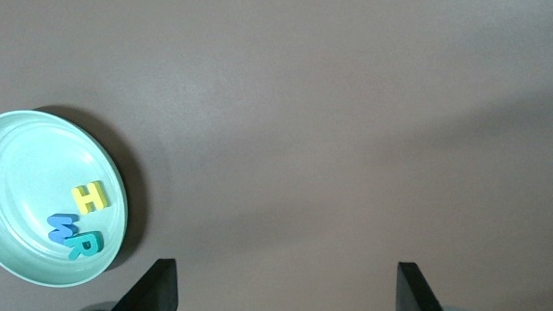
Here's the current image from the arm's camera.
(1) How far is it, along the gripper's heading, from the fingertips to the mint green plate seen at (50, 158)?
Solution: 24.9 cm
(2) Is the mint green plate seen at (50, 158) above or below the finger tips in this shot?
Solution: Above
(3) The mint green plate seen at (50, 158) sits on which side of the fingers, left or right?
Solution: Left
